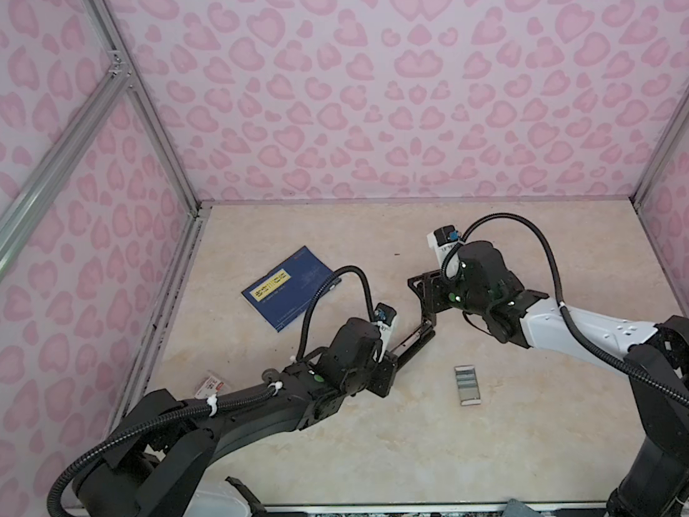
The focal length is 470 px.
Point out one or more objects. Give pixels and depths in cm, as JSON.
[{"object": "silver staple tray", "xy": [466, 381], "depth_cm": 91.5}]
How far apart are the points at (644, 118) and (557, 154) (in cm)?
20.4
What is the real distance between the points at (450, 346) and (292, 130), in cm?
60.7
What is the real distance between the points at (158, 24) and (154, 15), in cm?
1.9
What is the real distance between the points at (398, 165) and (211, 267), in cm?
51.5
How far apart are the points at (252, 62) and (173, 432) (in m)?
0.753
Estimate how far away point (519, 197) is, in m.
1.268
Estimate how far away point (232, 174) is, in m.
1.192
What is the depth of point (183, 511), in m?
0.461
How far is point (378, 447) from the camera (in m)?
0.842
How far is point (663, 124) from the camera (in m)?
1.093
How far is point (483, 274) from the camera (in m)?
0.707
